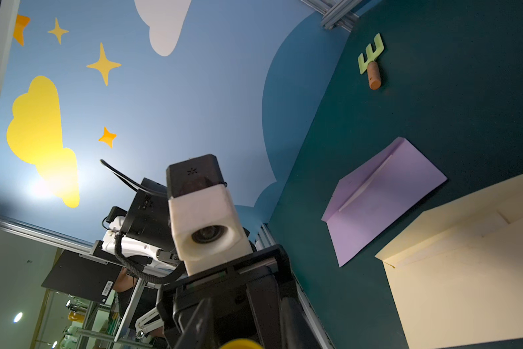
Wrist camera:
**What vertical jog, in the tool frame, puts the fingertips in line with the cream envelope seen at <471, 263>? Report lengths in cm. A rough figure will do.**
down 9

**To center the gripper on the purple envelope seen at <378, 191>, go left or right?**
right

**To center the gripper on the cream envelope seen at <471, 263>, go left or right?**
right

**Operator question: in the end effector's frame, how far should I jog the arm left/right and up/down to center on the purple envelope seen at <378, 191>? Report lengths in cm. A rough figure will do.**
right 24, down 10

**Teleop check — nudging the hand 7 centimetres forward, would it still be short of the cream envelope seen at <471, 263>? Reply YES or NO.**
YES.

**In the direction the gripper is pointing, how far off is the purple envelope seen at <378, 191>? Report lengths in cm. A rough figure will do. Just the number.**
29

